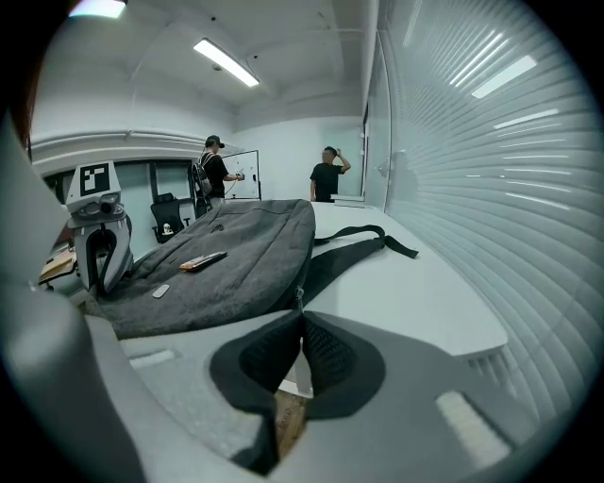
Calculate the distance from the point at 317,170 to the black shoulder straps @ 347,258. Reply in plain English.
Around 2.00 m.
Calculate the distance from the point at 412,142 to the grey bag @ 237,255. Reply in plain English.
Around 0.79 m.
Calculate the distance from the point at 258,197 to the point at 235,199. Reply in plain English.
Around 0.62 m.
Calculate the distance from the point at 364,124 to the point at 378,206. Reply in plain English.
Around 2.45 m.
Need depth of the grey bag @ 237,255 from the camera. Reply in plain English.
The grey bag @ 237,255 sits about 0.21 m away.
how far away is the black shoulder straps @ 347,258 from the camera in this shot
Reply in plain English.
0.27 m from the camera.
